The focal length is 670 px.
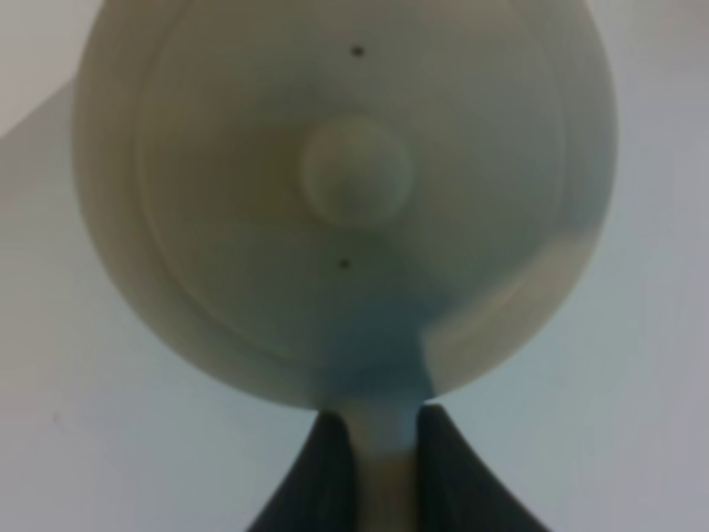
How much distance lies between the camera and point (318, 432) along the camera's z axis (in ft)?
0.344

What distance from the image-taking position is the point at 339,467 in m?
0.094

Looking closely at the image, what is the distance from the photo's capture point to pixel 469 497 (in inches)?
3.36

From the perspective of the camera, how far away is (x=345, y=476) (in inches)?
3.69

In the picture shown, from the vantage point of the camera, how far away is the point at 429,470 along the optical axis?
9.6 centimetres
